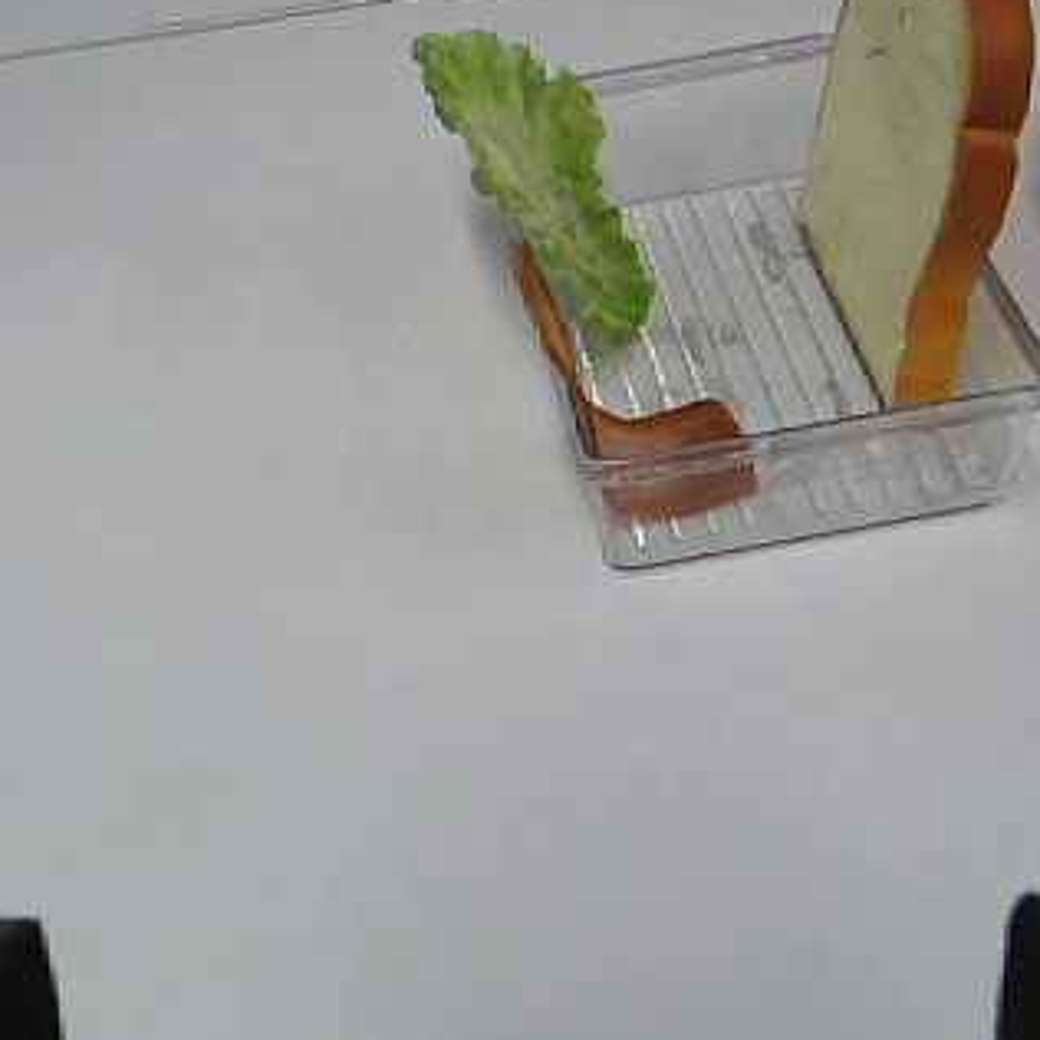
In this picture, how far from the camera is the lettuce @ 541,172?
Roughly 53.5 cm

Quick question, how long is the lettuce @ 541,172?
Roughly 11.2 cm

